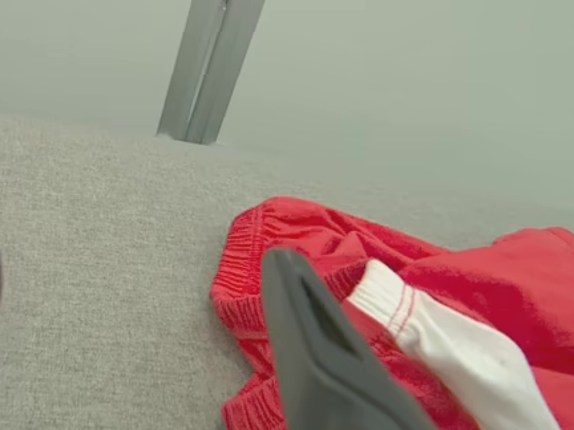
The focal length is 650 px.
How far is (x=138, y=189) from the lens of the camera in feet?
1.182

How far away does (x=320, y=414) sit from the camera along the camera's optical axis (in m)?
0.082

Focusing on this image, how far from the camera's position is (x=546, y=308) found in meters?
0.301

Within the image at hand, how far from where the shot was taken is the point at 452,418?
0.211 m

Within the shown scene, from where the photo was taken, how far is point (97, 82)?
0.704 meters

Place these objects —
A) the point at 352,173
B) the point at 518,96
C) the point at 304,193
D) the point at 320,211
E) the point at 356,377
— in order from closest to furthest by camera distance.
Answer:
the point at 356,377 → the point at 320,211 → the point at 304,193 → the point at 352,173 → the point at 518,96

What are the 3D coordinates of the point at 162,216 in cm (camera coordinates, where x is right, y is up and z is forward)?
(-6.5, 0.0, 34.2)

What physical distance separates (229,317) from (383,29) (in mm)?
582

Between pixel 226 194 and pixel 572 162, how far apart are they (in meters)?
0.686

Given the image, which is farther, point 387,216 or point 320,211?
point 387,216

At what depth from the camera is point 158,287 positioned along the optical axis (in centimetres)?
28.9

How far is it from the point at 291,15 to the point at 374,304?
1.924 ft

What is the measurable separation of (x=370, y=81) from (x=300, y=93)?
0.080m

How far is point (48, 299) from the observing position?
0.836 feet

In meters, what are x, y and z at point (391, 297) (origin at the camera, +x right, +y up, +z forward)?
(0.030, -0.024, 0.206)

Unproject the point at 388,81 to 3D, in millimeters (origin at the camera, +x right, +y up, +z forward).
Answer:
(113, 156, 812)

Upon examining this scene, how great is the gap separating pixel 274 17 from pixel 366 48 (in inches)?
4.53

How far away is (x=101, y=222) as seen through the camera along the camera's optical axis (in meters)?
0.317

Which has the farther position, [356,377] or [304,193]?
[304,193]

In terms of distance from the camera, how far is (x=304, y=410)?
85 millimetres

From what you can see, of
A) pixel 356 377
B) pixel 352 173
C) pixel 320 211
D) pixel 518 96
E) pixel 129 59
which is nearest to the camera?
pixel 356 377

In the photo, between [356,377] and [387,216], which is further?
[387,216]

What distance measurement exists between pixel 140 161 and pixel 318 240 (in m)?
0.150
